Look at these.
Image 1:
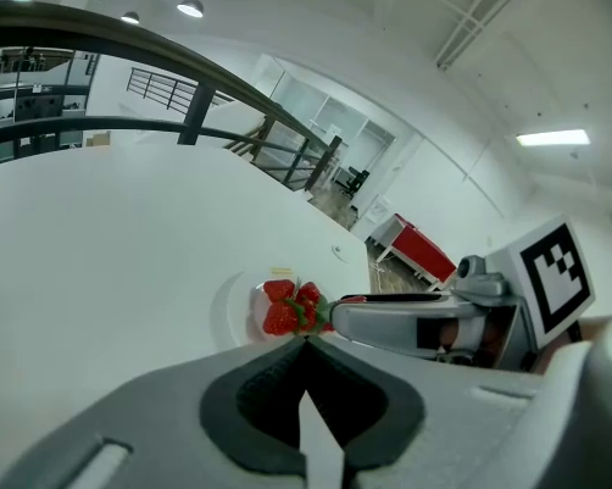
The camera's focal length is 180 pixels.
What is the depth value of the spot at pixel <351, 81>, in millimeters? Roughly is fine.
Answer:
2517 millimeters.
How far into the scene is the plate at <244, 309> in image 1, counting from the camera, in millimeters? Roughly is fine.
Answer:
172 millimeters.
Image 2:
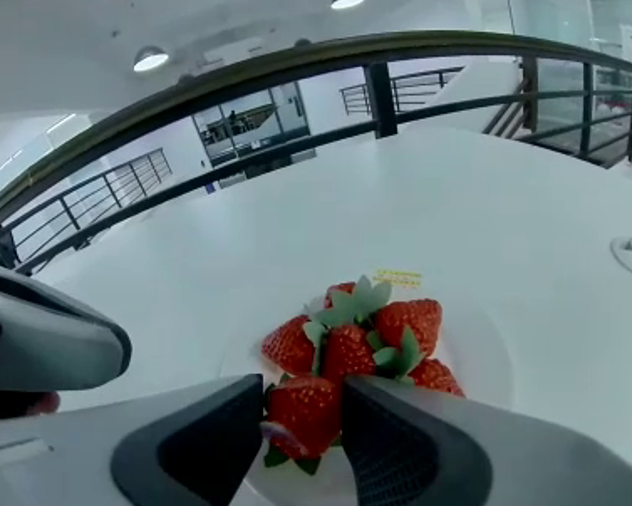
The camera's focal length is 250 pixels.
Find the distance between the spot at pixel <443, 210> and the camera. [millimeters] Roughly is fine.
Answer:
249 millimeters.
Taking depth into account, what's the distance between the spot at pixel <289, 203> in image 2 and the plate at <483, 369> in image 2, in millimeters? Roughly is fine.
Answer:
307 millimeters.
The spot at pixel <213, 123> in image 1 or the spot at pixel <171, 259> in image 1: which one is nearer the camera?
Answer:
The spot at pixel <171, 259> in image 1.
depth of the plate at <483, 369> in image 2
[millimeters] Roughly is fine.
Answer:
111 millimeters.
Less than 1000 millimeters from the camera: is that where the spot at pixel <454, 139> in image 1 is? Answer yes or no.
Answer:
No.
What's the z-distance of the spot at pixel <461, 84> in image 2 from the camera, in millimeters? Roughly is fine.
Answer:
2137 millimeters.
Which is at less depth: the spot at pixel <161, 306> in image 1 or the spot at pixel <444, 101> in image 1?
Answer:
The spot at pixel <161, 306> in image 1.
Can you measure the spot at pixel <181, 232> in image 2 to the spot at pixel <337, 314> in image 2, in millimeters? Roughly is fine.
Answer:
346 millimeters.
